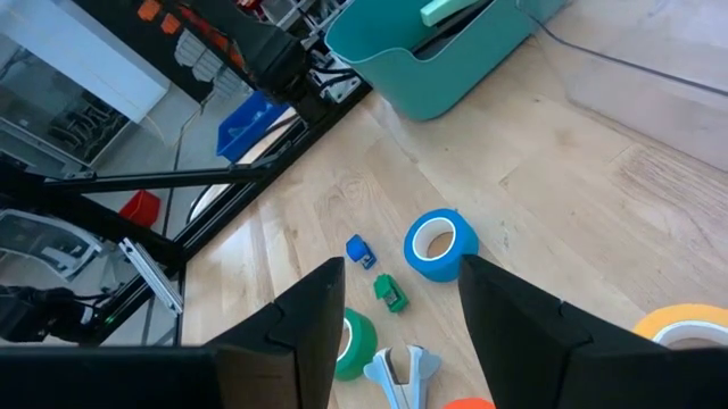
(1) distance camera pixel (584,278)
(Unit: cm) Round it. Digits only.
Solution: 26
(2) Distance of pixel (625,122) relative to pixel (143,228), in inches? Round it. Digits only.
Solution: 26
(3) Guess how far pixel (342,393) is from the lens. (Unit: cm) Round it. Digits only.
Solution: 33
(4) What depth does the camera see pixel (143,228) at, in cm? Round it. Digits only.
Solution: 60
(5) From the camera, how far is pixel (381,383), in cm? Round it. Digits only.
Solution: 28
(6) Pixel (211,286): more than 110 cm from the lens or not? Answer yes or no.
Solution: No.
